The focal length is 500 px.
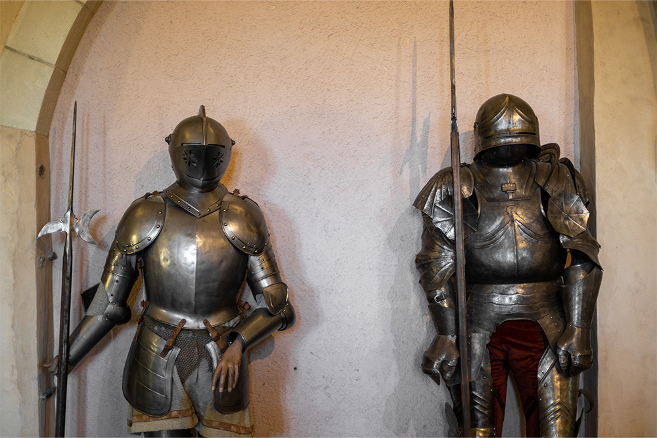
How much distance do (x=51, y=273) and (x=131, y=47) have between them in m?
1.15

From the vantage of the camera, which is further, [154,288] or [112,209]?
[112,209]

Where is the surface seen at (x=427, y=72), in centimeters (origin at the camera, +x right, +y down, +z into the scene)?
(51, -75, 254)

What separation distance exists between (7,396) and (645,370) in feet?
9.29

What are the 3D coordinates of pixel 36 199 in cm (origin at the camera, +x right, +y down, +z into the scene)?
(-129, -8, 219)

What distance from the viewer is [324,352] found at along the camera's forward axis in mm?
2424

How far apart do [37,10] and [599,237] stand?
8.98 feet

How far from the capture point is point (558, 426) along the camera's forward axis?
2008 mm

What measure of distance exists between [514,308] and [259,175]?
132 cm

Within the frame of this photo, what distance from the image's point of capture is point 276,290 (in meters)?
2.05

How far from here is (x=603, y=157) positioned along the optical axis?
235 cm

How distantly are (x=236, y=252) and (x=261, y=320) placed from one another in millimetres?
294

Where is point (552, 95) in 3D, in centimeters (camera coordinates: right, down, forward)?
(116, -64, 257)

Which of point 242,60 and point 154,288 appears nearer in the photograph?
point 154,288

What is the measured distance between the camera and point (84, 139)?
7.84 feet

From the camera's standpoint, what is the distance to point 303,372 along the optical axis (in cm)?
242

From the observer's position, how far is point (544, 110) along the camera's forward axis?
255cm

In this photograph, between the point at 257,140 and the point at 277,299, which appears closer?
the point at 277,299

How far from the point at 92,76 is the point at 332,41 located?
47.0 inches

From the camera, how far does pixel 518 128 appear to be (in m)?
2.10

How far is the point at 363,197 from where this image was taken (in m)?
2.47
